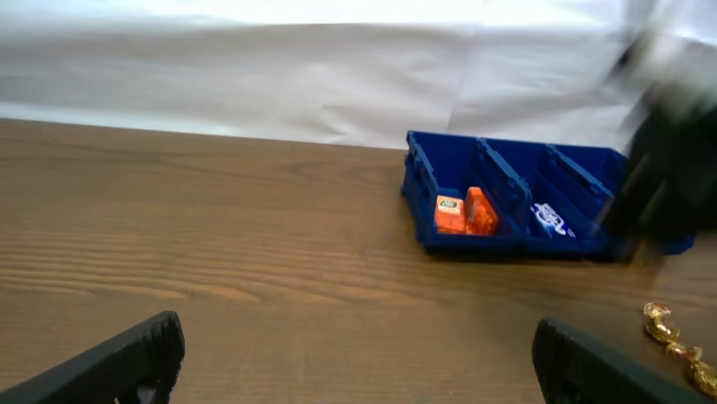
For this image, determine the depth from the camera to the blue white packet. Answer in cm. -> 41.6 cm, roughly.
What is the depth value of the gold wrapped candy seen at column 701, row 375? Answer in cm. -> It's about 28.8 cm away.
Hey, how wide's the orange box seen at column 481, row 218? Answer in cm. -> 3.0 cm, roughly.
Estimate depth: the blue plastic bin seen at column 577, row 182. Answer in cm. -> Depth: 42.4 cm.
